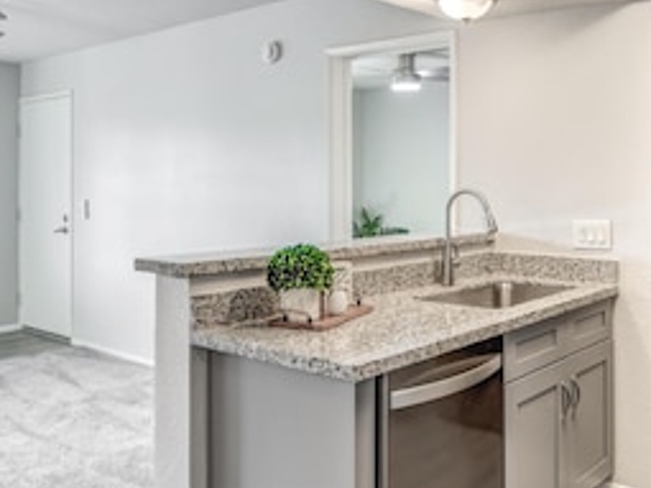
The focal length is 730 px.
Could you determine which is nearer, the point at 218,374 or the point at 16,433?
the point at 218,374

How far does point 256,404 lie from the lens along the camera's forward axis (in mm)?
2217

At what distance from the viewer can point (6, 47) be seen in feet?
20.3

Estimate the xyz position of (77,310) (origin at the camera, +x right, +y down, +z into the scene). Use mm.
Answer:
(-1996, 516, 6438)

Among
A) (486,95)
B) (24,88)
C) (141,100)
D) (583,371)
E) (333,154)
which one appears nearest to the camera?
(583,371)

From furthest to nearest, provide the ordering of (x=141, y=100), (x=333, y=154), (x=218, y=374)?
(x=141, y=100)
(x=333, y=154)
(x=218, y=374)

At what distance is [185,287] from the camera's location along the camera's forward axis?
2317 millimetres

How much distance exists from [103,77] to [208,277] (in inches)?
165

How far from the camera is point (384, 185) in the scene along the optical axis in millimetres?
8041

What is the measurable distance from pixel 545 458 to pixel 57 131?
537 cm

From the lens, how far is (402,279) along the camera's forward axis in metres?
3.04

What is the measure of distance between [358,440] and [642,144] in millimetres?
1826

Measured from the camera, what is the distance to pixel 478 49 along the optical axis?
344cm

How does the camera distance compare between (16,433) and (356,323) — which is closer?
(356,323)

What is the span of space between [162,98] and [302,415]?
3.90 m

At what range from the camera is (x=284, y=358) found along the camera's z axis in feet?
6.68

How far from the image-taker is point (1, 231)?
7128mm

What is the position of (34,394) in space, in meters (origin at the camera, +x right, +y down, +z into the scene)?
(-1.82, 0.94, 5.09)

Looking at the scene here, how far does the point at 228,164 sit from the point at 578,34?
8.61 ft

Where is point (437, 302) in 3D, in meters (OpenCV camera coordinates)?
(0.45, 0.22, 2.84)

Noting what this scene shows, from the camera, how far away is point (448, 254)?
10.1 feet

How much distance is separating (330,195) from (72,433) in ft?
6.25
